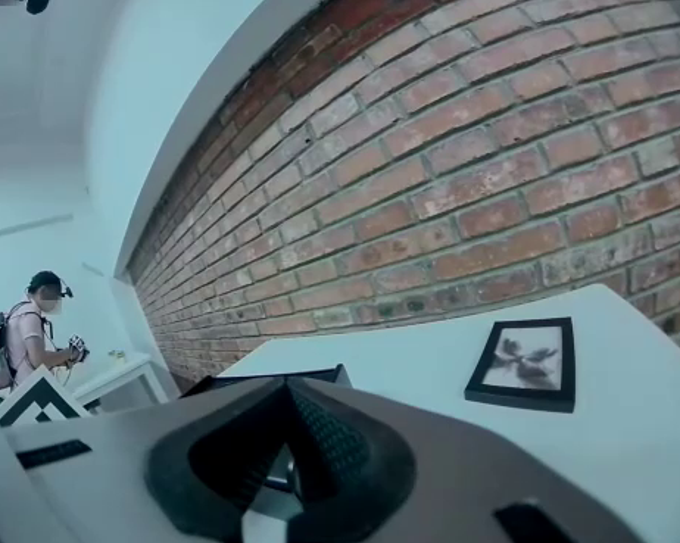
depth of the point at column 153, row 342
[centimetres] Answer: 142.6
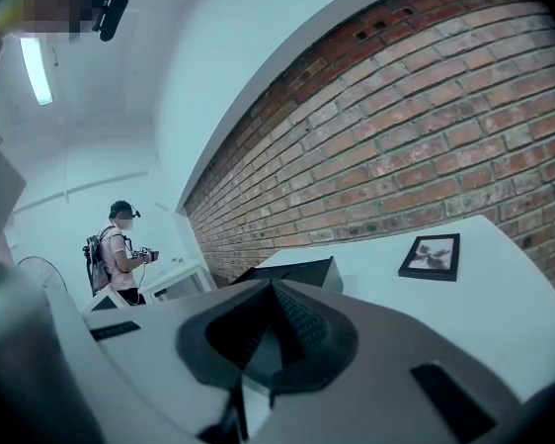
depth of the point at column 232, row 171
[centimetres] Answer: 84.8
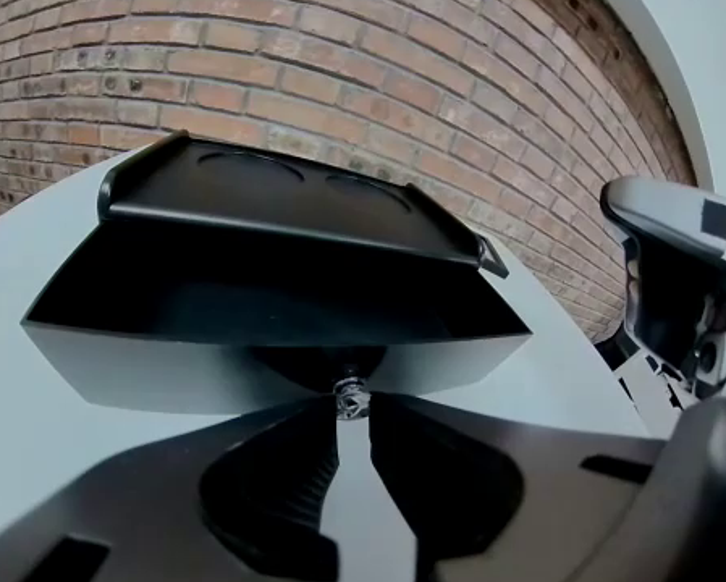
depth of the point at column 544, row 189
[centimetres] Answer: 52.6
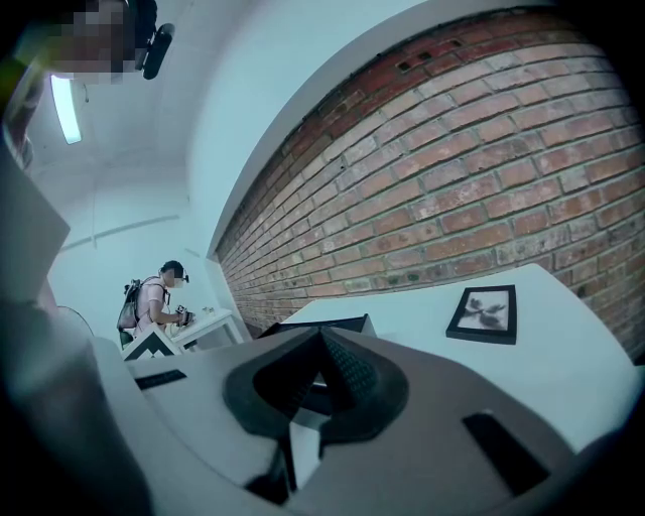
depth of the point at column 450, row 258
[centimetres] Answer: 32.9
